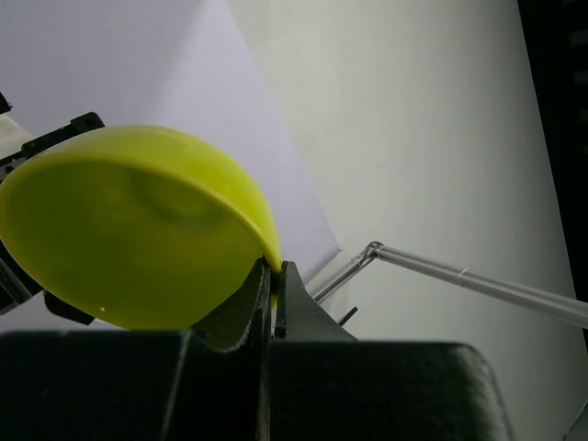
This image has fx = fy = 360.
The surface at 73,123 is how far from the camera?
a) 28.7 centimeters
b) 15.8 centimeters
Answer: a) 28.7 centimeters
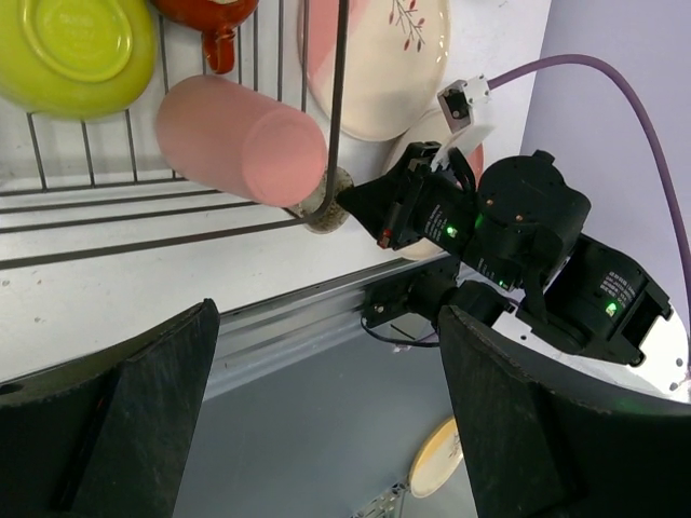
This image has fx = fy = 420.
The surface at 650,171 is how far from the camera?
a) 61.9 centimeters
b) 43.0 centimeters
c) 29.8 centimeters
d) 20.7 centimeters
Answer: a) 61.9 centimeters
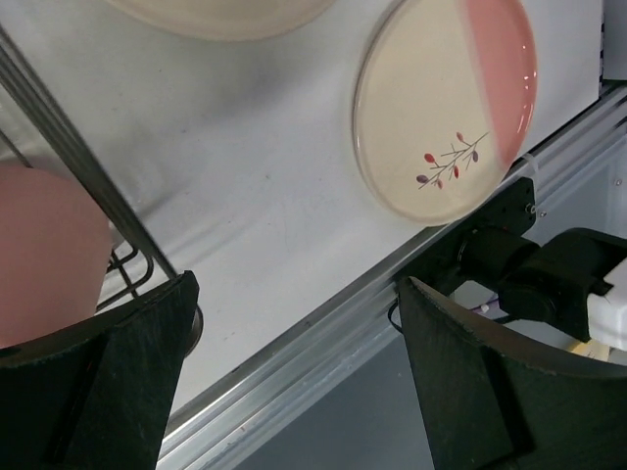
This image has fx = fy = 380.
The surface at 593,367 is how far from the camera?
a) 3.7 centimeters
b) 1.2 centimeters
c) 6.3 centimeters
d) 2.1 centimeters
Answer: c) 6.3 centimeters
